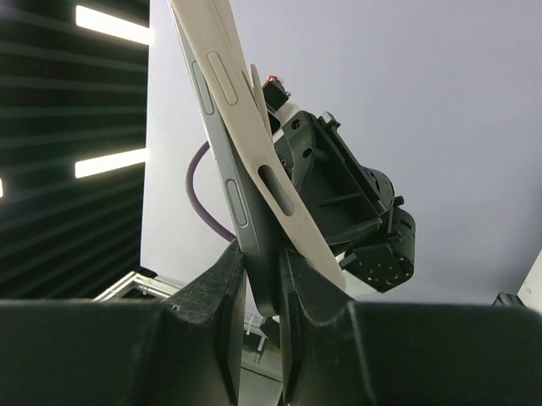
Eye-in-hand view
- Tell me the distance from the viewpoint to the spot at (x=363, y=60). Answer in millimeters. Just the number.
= 662
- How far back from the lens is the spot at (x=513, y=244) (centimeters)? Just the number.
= 68.7
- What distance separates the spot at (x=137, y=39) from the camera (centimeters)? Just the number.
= 225.5
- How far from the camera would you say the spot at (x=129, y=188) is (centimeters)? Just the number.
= 260.4
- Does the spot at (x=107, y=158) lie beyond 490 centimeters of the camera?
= No
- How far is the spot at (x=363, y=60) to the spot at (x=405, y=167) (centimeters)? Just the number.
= 23.4
